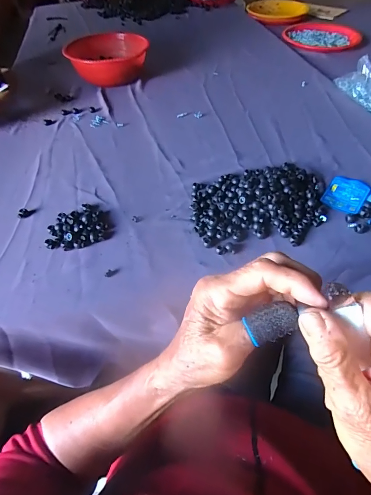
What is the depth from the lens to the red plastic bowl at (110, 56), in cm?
99.3
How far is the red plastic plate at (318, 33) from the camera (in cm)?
117.1
